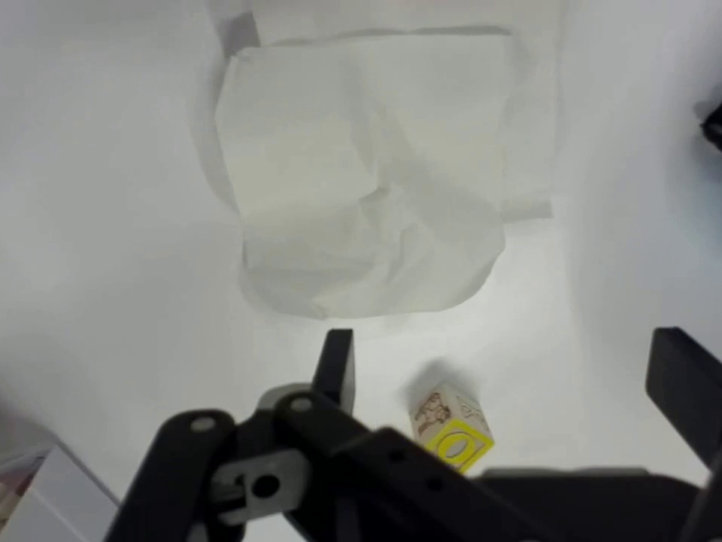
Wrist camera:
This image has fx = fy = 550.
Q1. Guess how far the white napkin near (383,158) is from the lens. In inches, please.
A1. 9.4

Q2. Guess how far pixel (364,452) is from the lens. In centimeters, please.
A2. 9.2

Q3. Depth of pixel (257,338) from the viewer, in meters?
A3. 0.283

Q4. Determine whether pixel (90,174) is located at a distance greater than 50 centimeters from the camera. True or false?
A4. False

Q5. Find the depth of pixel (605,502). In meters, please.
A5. 0.085

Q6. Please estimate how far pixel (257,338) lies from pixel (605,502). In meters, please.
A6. 0.217

